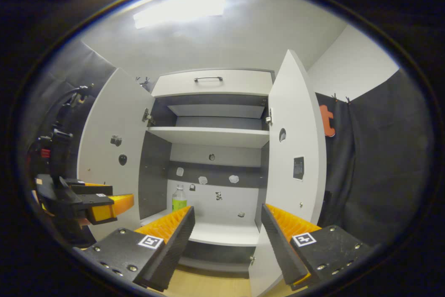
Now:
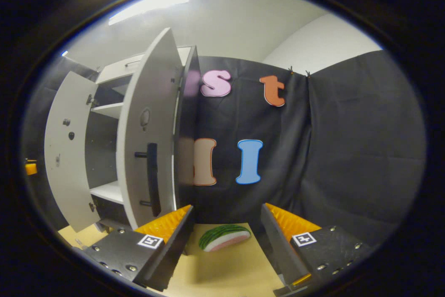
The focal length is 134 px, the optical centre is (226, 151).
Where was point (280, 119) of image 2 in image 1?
[332, 148]
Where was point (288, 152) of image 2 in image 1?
[339, 179]
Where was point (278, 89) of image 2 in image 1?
[329, 119]
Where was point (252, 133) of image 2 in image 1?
hidden
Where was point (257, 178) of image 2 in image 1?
hidden
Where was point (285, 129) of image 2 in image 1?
[336, 158]
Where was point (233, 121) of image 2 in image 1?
hidden
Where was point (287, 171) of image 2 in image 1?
[337, 196]
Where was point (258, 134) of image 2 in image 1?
hidden
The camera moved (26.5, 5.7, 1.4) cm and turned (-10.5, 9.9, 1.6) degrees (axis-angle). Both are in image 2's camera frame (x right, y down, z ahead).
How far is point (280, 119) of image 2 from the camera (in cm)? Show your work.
In image 1: (332, 148)
Lens distortion: too large to triangulate
Estimated depth: about 85.3 cm
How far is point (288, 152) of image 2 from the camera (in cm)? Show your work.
In image 1: (339, 179)
Lens distortion: too large to triangulate
Estimated depth: about 84.4 cm
